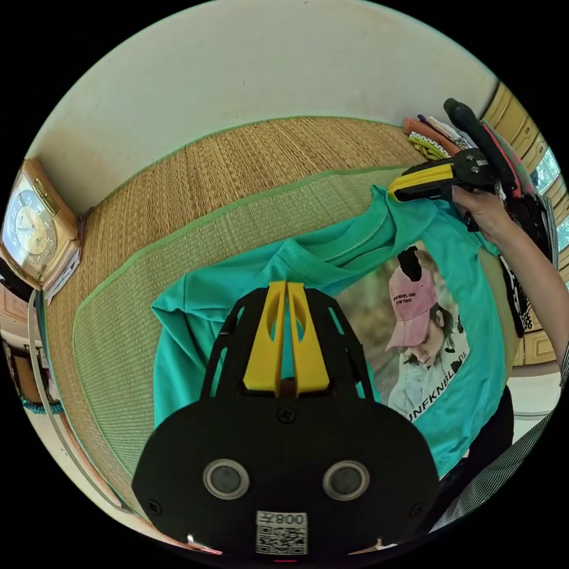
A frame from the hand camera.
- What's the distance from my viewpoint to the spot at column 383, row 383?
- 18.7 centimetres.
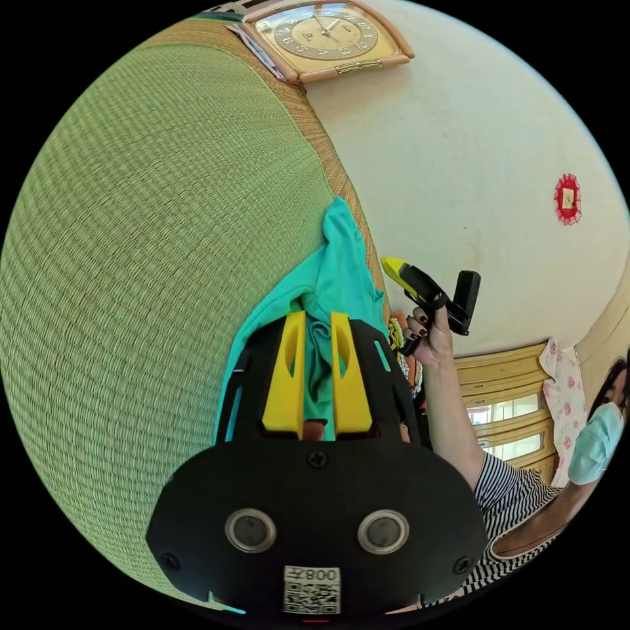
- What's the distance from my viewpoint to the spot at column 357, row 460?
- 4.6 centimetres.
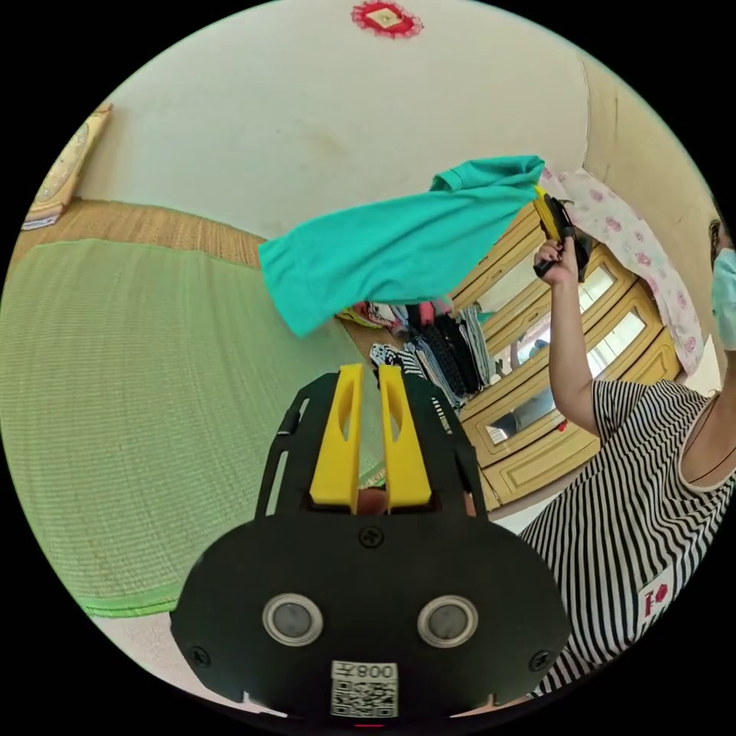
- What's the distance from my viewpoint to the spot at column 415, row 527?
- 4.8 centimetres.
